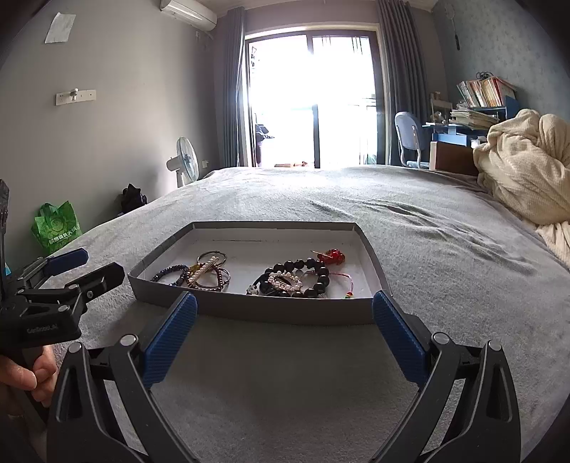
<question>How far from the spot at column 331, row 352 is the spot at column 160, row 92?
[A] 2.2 metres [B] 1.2 metres</question>
<answer>A</answer>
<question>Give me the direct distance from the spot at column 197, row 355 to the spot at column 243, row 88.
[A] 1.5 metres [B] 2.9 metres [C] 0.8 metres</question>
<answer>B</answer>
<question>what depth is the spot at column 427, row 197 at
[A] 0.6 metres [B] 0.3 metres [C] 1.2 metres [D] 0.2 metres</question>
<answer>A</answer>
<question>What distance separates the spot at column 243, row 88 from the camera?
[A] 7.6 metres [B] 5.1 metres [C] 3.4 metres [D] 2.3 metres</question>
<answer>D</answer>
<question>How far from the camera would you say the spot at column 225, row 65 is?
[A] 2.0 metres [B] 1.3 metres</question>
<answer>A</answer>
<question>Can you tell me which is farther away, the spot at column 221, row 74 or the spot at column 197, row 355?
[A] the spot at column 197, row 355 [B] the spot at column 221, row 74</question>
<answer>B</answer>
<question>Could you estimate how far the spot at column 160, row 92 is from the camera?
[A] 0.4 metres [B] 1.0 metres [C] 1.5 metres [D] 0.6 metres</question>
<answer>C</answer>
<question>Tell me the distance between the spot at column 221, row 74 and the spot at column 427, row 197.
[A] 8.4 metres [B] 1.5 metres [C] 2.7 metres [D] 4.8 metres</question>
<answer>C</answer>
